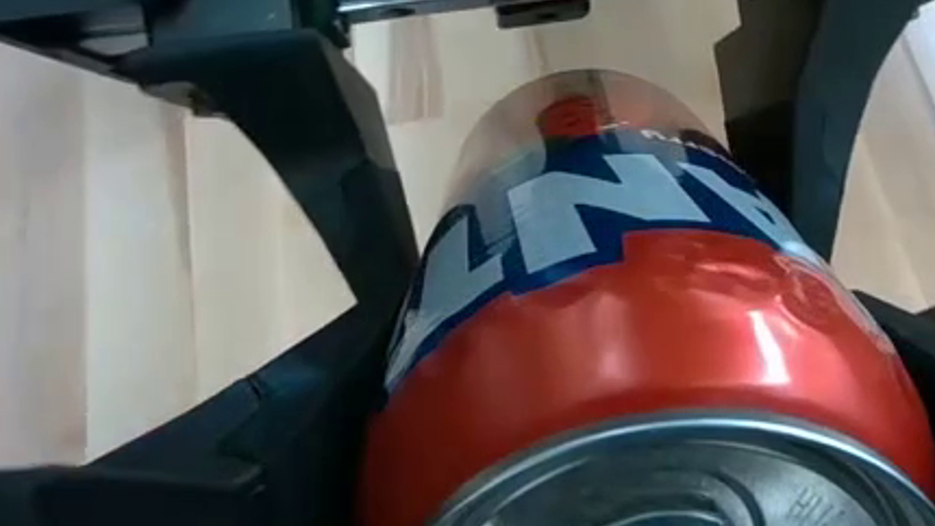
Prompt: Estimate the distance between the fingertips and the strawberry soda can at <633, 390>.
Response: Around 5.5 cm.

